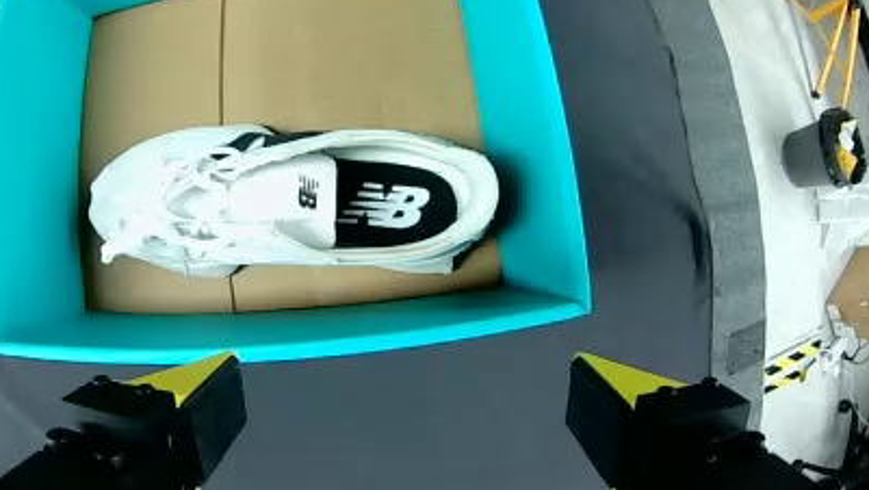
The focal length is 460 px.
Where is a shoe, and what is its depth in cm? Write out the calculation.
Pixel: (198, 202)
Edge pixels: (293, 133), (293, 263)
Apparent size = 263 - 133 = 130 px
Actual size ~ 7.5 cm
Distance from the camera = focal length * actual size / apparent size = 460 * 7.5 / 130 = 26.5 cm
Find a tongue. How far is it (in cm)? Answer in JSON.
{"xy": [291, 194], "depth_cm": 25.5}
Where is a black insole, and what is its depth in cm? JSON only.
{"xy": [391, 204], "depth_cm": 30.2}
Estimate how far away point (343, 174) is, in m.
0.301
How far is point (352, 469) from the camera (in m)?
0.325
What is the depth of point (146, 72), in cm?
34.4
